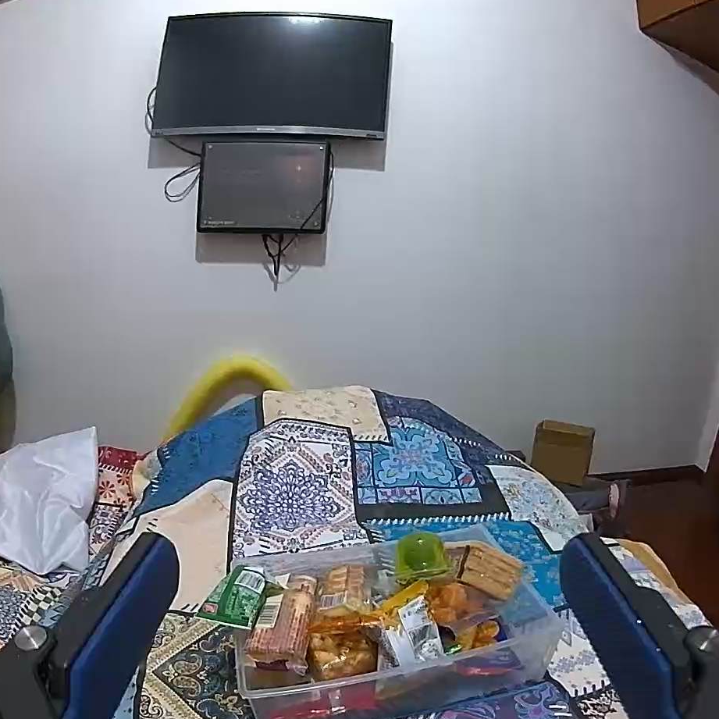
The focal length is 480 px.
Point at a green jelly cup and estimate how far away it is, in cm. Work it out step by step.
Pixel: (421, 552)
Endpoints: (394, 562), (446, 551)
Apparent span = √((446 − 394)² + (562 − 551)²) = 53 px
True span ≈ 4.5 cm
Distance = focal length × true span / apparent span = 480 × 4.5 / 53 = 40.8 cm
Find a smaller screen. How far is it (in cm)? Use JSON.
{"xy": [263, 187], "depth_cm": 130.2}
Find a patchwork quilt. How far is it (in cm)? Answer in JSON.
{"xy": [293, 492], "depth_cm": 65.7}
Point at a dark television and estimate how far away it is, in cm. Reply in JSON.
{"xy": [273, 76], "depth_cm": 119.3}
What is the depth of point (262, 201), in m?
1.315
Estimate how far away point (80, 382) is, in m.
1.467
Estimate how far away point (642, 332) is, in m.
1.744
